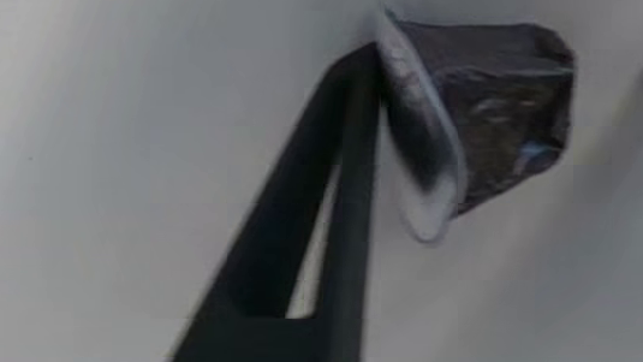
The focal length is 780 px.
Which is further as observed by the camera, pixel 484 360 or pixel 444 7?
pixel 484 360

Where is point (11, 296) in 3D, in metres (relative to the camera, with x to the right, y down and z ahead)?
(-0.060, 0.022, 0.171)

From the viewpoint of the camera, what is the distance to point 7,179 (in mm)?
151

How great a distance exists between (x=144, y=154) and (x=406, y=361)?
7.0 cm

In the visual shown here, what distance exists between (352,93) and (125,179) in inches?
2.00

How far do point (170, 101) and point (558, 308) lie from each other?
0.084 metres

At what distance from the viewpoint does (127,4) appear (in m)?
0.124

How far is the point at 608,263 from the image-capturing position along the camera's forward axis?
143 mm

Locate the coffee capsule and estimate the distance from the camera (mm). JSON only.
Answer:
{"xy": [475, 118], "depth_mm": 105}

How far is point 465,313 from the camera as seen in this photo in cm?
15.7

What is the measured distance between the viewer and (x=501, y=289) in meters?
0.151

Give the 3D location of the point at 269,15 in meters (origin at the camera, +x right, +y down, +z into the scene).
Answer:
(-0.008, -0.026, 0.121)

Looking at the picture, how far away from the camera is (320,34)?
12.2 centimetres

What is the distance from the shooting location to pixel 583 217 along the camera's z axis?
0.137m

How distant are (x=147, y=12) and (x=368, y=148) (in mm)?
41

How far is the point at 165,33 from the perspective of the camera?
0.414 ft

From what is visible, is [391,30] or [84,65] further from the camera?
[84,65]

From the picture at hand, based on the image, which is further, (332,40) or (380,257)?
(380,257)
